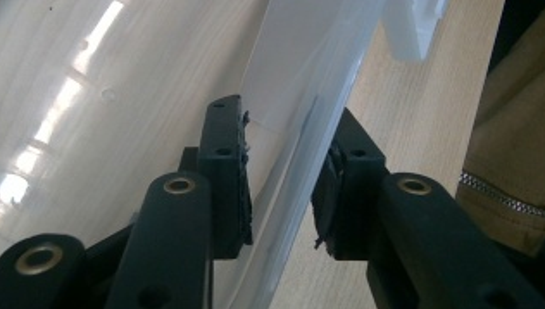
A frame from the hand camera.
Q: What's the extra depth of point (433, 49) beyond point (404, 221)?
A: Estimated 14.2 centimeters.
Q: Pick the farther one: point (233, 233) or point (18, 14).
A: Point (18, 14) is farther.
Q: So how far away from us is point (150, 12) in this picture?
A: About 17.6 centimeters.
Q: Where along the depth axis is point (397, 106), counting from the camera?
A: That's 19.6 centimeters.
